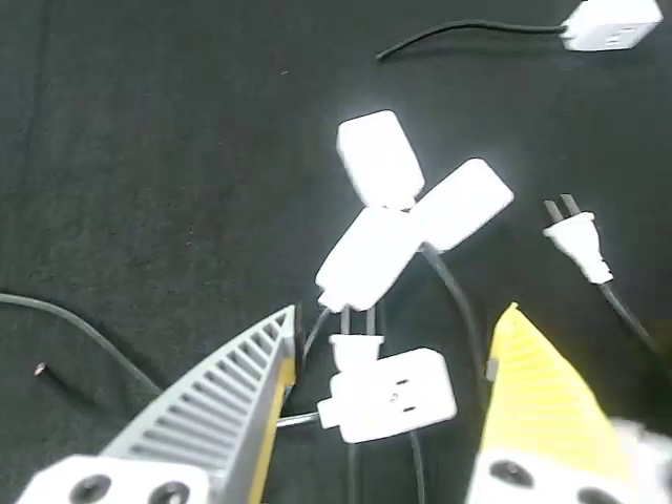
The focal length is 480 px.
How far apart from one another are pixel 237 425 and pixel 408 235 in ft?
0.53

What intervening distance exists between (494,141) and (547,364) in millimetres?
213

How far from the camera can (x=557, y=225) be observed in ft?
0.90

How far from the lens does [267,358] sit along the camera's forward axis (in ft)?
0.35

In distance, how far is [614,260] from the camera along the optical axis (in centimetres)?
27.8

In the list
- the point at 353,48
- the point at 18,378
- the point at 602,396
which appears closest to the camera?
the point at 18,378

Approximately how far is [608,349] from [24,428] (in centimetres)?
29.0

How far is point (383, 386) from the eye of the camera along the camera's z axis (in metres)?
0.21

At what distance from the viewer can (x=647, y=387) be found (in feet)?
0.84

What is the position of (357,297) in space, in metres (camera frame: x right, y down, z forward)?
(0.015, 0.024, 0.224)

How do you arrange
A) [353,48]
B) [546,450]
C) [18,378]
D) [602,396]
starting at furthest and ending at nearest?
[353,48]
[602,396]
[18,378]
[546,450]

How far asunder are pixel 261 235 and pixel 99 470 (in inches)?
7.14

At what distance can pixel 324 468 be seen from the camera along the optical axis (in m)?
0.22

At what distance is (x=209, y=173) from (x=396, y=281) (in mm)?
115

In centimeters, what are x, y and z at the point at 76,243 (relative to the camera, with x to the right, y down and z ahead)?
(-12.1, -0.1, 23.3)

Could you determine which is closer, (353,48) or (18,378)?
(18,378)

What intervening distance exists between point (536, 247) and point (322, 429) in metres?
0.16

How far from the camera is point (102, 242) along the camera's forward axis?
9.27 inches

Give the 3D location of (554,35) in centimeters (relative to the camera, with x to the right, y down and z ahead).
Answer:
(15.6, -14.3, 32.5)

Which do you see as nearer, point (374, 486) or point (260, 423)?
point (260, 423)

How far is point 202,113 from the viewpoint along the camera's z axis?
26.5cm

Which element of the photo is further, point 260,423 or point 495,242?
point 495,242

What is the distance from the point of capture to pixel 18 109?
24.9 cm
